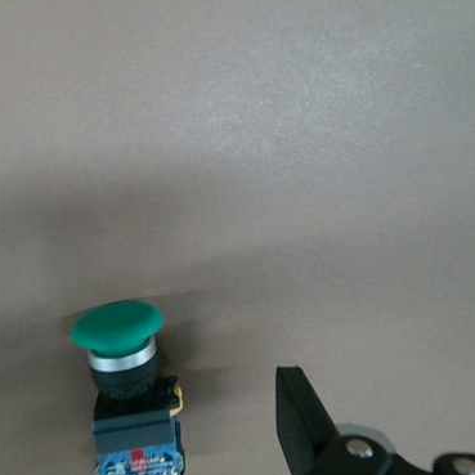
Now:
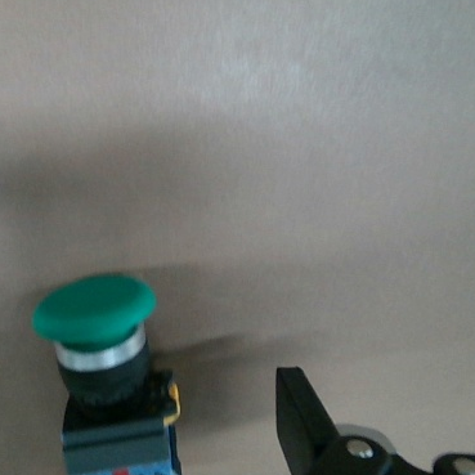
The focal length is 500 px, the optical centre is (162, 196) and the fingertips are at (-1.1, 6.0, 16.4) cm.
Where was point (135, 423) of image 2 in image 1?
[148, 414]
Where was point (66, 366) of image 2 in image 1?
[95, 368]
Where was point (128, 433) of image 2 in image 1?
[142, 421]
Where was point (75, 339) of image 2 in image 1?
[101, 348]
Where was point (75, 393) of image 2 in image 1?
[102, 389]
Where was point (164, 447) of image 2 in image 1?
[170, 432]
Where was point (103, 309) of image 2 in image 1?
[123, 327]
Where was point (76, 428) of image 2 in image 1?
[104, 417]
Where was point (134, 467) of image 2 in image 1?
[147, 448]
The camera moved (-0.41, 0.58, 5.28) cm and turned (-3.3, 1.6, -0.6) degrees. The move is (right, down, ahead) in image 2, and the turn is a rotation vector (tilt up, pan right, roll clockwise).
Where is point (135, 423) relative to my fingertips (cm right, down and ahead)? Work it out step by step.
Same point in image 1: (148, 414)
Lens distortion: small
Without the rotation = (148, 414) rotated by (3.3, -1.6, 0.6) degrees = (132, 381)
Parallax in y = 381 - 423 = -42 px
Pixels from centre = 381 - 196 = 185 px
Depth = (focal length × move down - pixels from centre × move ahead) / parallax = (500 × 0.58 - 185 × 5.28) / (-42) = (290 - 976.8) / (-42) = -686.8 / (-42) = 16.4 cm
Right of the camera = (x - centre x) × depth / focal length = (135 - 162) × 16.4 / 500 = -0.9 cm
Down from the camera = (y - centre y) × depth / focal length = (423 - 196) × 16.4 / 500 = 7.4 cm
Offset = (right, down, depth) - fingertips = (-0.9, 7.4, 16.4) - (-1.1, 6.0, 16.4) = (0.2, 1.4, 0.0) cm
Between the fingers? maybe
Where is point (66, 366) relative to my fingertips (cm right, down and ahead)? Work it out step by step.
Same point in image 1: (95, 368)
Lens distortion: small
Without the rotation = (95, 368) rotated by (3.3, -1.6, 0.6) degrees = (80, 336)
Parallax in y = 336 - 366 = -30 px
Pixels from centre = 336 - 196 = 140 px
Depth = (focal length × move down - pixels from centre × move ahead) / parallax = (500 × 0.58 - 140 × 5.28) / (-30) = (290 - 739.2) / (-30) = -449.2 / (-30) = 15.0 cm
Right of the camera = (x - centre x) × depth / focal length = (66 - 162) × 15.0 / 500 = -2.9 cm
Down from the camera = (y - centre y) × depth / focal length = (366 - 196) × 15.0 / 500 = 5.1 cm
Offset = (right, down, depth) - fingertips = (-2.9, 5.1, 15.0) - (-1.1, 6.0, 16.4) = (-1.8, -0.9, -1.4) cm
Between the fingers? maybe
